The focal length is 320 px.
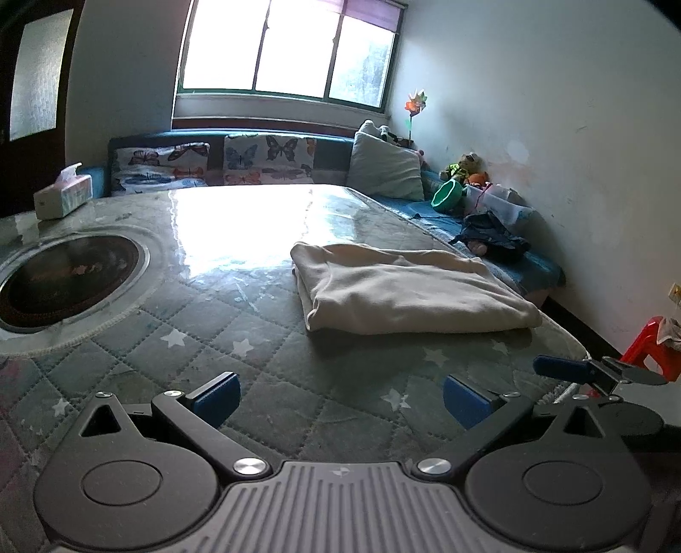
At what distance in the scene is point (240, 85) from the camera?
224.0cm

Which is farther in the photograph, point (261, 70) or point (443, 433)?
point (261, 70)

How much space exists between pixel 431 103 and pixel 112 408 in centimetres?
302.6

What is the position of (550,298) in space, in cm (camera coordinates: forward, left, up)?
(177.6, -137.8, -0.9)

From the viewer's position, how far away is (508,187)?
1927 mm

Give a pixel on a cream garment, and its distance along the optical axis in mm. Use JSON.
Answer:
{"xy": [404, 289], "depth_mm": 342}

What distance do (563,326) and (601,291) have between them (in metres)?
0.37

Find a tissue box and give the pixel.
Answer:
(64, 196)

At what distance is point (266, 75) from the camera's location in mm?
2288

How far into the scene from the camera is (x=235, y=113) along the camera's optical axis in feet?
7.34

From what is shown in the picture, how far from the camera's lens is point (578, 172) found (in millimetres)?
1431

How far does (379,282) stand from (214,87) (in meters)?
2.81

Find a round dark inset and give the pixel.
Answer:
[64, 285]

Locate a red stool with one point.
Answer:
(647, 349)

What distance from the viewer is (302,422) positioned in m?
0.21

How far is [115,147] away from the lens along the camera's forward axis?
4.609 ft

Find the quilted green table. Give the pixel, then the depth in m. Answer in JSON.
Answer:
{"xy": [264, 357], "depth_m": 0.258}

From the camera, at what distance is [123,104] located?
1351 mm

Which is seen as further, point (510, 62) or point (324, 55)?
point (324, 55)

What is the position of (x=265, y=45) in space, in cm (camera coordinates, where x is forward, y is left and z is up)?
(210.3, 69.1, 226.2)

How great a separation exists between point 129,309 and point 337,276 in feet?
0.74

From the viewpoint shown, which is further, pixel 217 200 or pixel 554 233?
pixel 554 233
